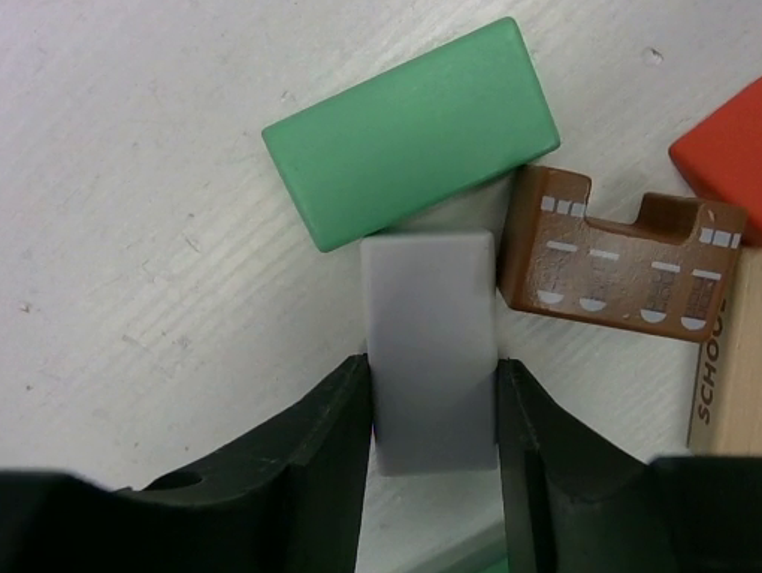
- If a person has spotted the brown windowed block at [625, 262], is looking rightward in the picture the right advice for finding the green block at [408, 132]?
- No
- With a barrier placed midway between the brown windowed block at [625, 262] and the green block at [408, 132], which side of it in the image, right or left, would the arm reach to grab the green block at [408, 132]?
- Left
